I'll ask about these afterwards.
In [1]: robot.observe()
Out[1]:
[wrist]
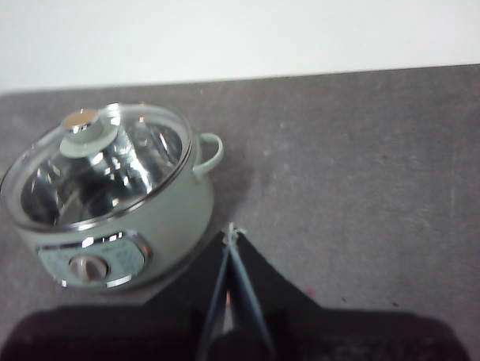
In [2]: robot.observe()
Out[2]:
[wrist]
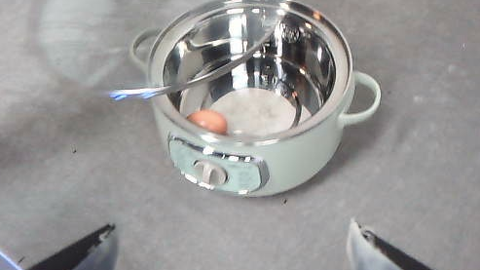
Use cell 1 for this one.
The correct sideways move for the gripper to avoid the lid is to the right.
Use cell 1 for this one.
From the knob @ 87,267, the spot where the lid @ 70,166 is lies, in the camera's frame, 3.0 inches left, 4.2 inches up and 5.0 inches forward.
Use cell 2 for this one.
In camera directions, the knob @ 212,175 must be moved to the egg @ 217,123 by 0.1 inches right, 2.4 inches up and 2.0 inches forward.
